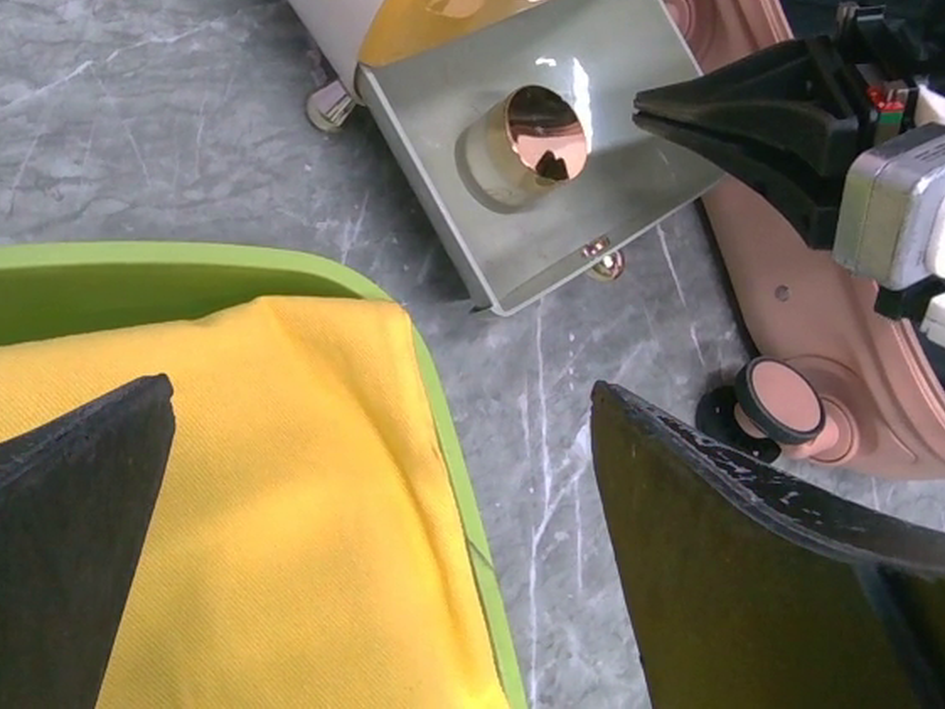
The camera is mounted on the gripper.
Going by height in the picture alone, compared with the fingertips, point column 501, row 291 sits higher.
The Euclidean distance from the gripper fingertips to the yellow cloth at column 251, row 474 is 11.8cm.
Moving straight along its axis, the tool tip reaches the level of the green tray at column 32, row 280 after 7.7cm.
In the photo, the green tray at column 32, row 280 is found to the left of the gripper.
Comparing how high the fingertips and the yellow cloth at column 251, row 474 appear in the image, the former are higher.
